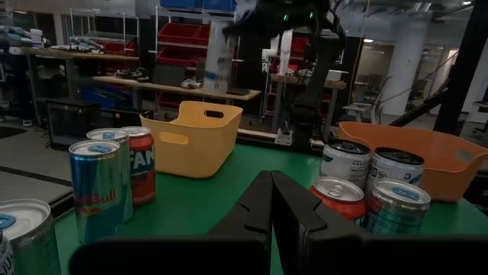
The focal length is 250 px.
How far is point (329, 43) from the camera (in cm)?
75.2
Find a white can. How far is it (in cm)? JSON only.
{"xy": [346, 156], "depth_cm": 29.6}
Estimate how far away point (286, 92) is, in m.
2.980
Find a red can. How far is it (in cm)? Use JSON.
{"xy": [341, 195], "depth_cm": 26.3}
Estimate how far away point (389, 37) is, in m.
4.077
